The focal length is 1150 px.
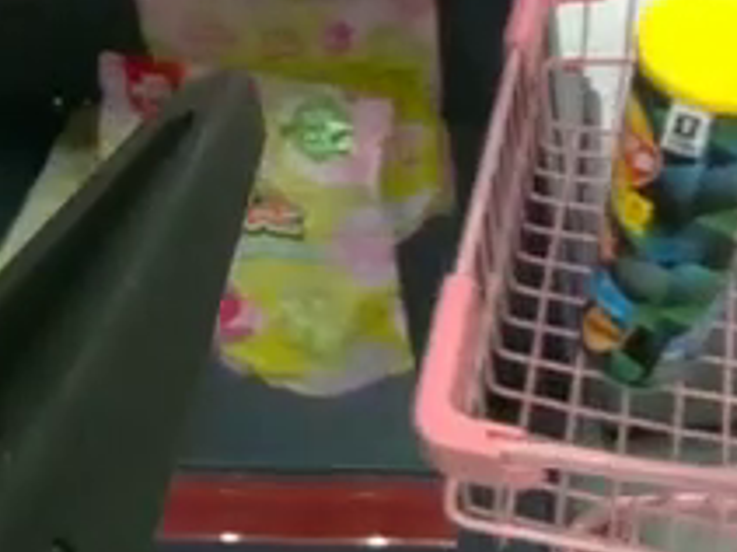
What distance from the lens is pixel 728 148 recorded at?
0.426 m

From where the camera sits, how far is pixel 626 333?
0.540m

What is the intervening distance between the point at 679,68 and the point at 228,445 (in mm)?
403

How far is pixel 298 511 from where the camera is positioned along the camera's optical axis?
2.332 feet

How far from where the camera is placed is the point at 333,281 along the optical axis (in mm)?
658

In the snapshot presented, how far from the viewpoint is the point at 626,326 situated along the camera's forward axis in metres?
0.536

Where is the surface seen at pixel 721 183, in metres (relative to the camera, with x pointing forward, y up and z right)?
(0.442, 0.036, 0.140)

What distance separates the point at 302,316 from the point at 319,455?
0.279 ft

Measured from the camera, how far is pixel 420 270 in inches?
29.21

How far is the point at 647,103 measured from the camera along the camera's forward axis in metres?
0.429

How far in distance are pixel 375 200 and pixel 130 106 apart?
0.501ft

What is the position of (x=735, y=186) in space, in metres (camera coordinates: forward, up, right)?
(0.446, 0.035, 0.147)

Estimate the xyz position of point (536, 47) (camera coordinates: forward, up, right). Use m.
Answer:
(0.594, 0.120, 0.088)

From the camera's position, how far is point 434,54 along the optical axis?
0.664 meters

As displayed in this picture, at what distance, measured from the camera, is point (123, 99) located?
66.1 centimetres
